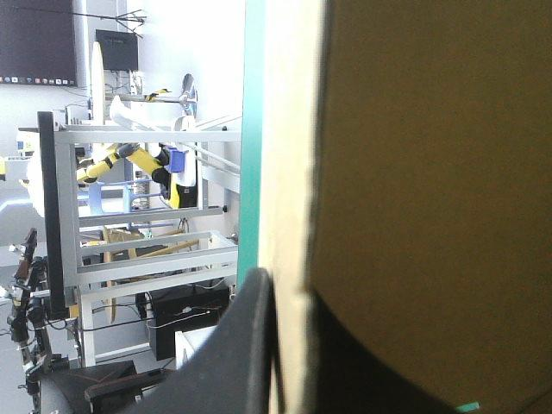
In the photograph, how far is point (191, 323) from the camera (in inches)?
104.26

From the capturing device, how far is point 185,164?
302.8cm

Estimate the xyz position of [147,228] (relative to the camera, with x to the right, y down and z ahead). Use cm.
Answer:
(-97.6, 34.0, 334.9)

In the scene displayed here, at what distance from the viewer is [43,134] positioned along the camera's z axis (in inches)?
57.47

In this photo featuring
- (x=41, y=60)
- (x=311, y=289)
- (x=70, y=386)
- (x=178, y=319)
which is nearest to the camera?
(x=311, y=289)

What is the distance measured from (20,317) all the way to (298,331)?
238.5 centimetres

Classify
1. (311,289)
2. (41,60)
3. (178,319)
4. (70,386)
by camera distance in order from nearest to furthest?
(311,289)
(70,386)
(178,319)
(41,60)

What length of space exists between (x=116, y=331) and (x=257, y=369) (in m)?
2.838

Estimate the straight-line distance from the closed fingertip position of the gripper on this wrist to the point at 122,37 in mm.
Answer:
4537

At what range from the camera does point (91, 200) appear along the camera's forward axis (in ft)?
11.352

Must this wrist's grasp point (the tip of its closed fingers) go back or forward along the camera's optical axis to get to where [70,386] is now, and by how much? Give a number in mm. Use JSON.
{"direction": "forward", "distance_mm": 1765}

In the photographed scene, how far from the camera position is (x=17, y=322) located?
6.734 ft

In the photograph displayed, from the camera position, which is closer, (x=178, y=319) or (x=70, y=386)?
(x=70, y=386)

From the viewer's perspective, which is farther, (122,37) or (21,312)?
(122,37)

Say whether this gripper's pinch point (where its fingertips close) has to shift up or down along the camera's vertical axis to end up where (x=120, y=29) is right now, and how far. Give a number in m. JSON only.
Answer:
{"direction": "up", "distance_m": 1.545}

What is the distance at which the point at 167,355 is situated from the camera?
2.621 m

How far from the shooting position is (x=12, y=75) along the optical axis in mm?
3799

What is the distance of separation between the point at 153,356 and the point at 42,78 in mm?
2751

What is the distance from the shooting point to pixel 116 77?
4.167m

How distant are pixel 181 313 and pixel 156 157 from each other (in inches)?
46.80

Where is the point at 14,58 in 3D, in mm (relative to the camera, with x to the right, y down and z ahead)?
(-2267, -1122, 3785)

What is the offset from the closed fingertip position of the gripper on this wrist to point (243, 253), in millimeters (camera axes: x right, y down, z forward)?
(-42, 64, 481)

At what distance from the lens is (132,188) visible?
369.5 centimetres

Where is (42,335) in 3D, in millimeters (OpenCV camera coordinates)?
(-1112, 724, 2087)

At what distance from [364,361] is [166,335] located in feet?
9.007

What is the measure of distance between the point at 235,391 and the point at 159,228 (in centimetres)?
347.2

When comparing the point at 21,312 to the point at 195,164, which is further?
the point at 195,164
